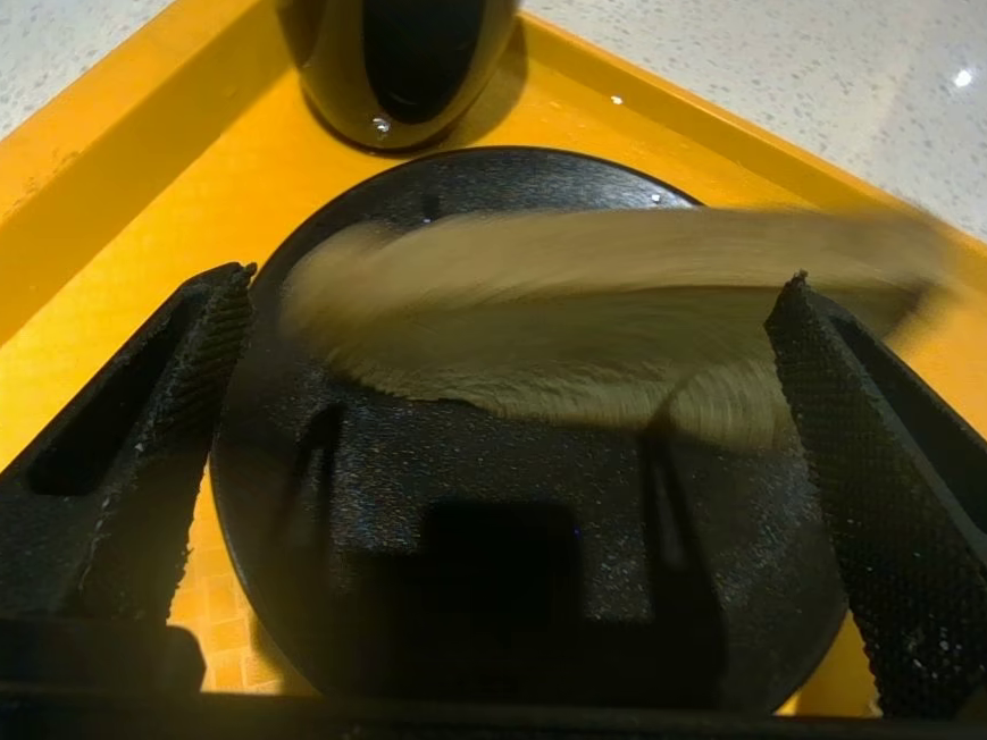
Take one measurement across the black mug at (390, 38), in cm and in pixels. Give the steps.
Real size ≈ 7.6 cm
Edge pixels: (284, 38), (509, 38)
Size in pixels = 509 - 284 = 225 px
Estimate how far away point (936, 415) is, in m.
0.093
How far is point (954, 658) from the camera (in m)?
0.075
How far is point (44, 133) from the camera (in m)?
0.244
